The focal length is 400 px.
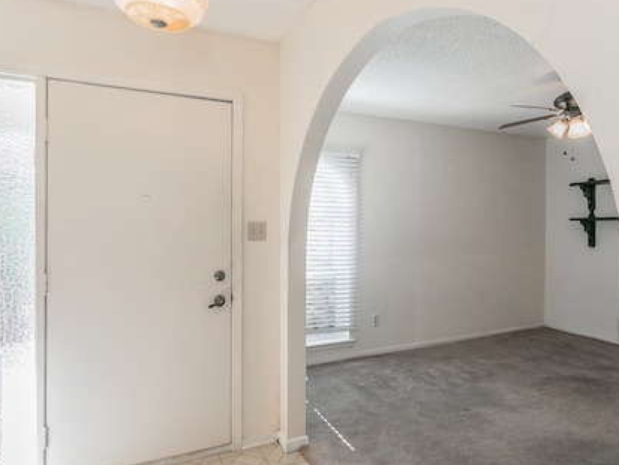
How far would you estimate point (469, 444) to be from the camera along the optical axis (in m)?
2.41

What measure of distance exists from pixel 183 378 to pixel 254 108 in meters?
1.63

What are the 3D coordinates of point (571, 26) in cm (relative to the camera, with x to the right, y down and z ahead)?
(56, -44, 82)

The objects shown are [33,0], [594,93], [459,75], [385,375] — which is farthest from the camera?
[385,375]

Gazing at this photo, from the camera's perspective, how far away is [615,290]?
422 centimetres

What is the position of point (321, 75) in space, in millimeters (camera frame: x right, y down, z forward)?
(65, -784, 1994)

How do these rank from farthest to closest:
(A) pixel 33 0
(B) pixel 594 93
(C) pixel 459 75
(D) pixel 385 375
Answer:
(D) pixel 385 375
(C) pixel 459 75
(A) pixel 33 0
(B) pixel 594 93

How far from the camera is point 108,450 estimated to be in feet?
7.13

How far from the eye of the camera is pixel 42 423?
2.07 m

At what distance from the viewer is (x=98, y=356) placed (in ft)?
7.07

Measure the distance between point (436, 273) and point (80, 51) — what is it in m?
3.76

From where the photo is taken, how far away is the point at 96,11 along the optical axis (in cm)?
216

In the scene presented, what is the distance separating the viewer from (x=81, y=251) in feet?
6.97

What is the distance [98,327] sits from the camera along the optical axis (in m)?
2.16

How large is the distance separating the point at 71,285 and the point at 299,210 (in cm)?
124

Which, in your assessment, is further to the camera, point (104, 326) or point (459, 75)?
point (459, 75)

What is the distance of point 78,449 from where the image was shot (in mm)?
2125

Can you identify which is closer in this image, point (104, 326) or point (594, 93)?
point (594, 93)

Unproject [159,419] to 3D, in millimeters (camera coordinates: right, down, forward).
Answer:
(-819, 1026, 2273)

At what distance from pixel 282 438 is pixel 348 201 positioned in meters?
2.23

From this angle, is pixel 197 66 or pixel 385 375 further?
pixel 385 375

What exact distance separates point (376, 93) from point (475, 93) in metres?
0.84

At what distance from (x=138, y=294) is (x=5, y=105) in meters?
1.14
